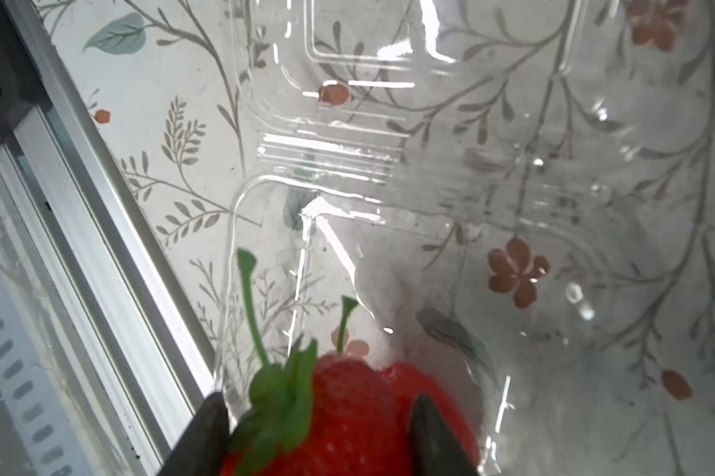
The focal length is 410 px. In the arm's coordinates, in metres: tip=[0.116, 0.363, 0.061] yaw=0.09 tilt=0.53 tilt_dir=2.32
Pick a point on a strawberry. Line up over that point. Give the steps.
Strawberry: pixel (326, 467)
Where the gripper would land: (327, 419)
Error right in the image ~ 0.006 m
Error up in the image ~ 0.002 m
Image right, in the arm's axes = (cos(yaw), sin(yaw)) = (cos(0.09), sin(0.09)) = (0.996, 0.090)
Image up, in the arm's axes = (-sin(yaw), cos(yaw)) = (-0.090, 0.996)
Move = error right * image right + error up * image up = 0.006 * (0.996, 0.090) + 0.002 * (-0.090, 0.996) = (0.006, 0.003) m
Goal = tip + move = (0.116, 0.363) + (0.006, 0.003) = (0.122, 0.366) m
Distance to move = sqrt(0.006**2 + 0.003**2) = 0.007 m
Lined up to begin with (within 0.02 m)? 0.007 < 0.02, so yes
